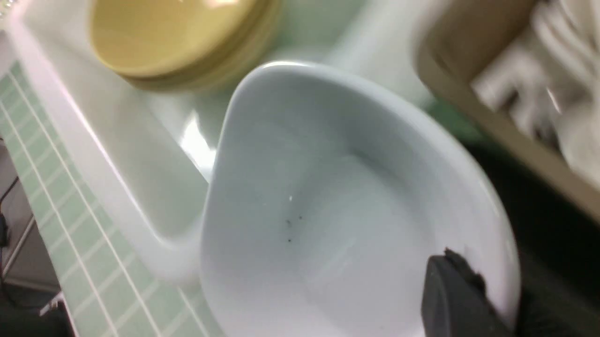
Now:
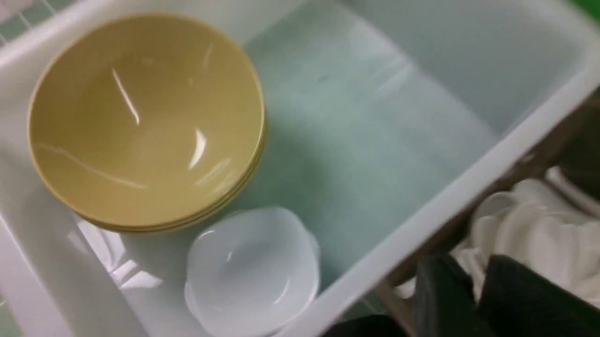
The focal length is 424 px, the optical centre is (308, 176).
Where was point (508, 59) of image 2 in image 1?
out of view
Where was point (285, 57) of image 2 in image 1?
out of view
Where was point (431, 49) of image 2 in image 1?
out of view
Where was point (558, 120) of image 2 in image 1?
out of view
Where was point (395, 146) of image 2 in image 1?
out of view
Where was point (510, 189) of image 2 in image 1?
out of view
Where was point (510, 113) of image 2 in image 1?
out of view
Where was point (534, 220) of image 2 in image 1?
out of view
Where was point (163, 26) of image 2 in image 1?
out of view
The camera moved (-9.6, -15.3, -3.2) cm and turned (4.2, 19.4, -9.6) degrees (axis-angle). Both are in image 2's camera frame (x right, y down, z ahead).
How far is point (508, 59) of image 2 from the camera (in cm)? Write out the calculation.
In image 1: out of view, so can't triangulate
Estimated depth ≈ 44.3 cm
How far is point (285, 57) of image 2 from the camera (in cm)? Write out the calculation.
In image 1: out of view, so can't triangulate
Estimated depth ≈ 54.5 cm
